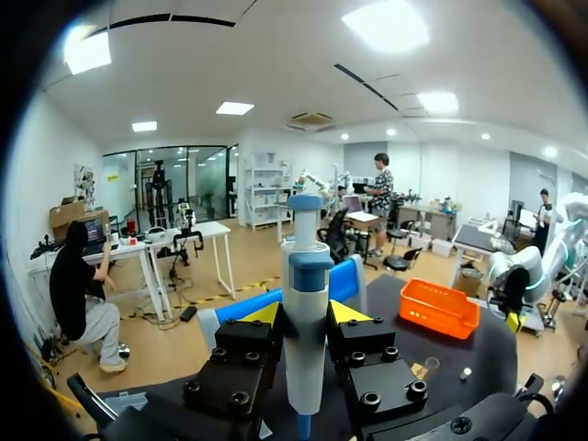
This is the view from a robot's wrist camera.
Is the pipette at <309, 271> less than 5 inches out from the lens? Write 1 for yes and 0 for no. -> 1
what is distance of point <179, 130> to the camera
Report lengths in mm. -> 3707
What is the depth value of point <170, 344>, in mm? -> 1107
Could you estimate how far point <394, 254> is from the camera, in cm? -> 311.8
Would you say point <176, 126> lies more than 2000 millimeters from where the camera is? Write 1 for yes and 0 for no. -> 1
